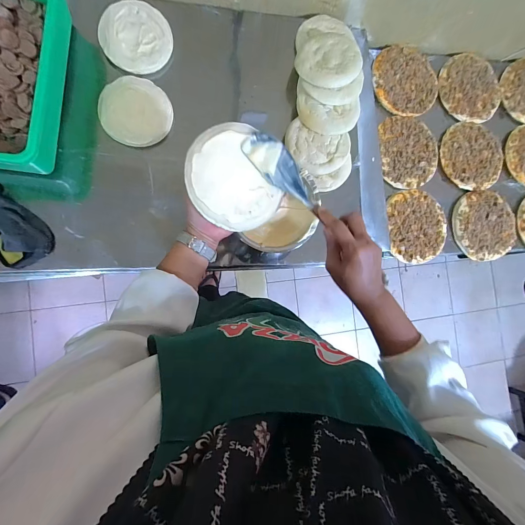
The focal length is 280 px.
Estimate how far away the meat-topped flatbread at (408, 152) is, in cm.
80.1
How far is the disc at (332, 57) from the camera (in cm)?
63.9
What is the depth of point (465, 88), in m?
0.85
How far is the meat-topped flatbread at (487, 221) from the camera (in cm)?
82.6
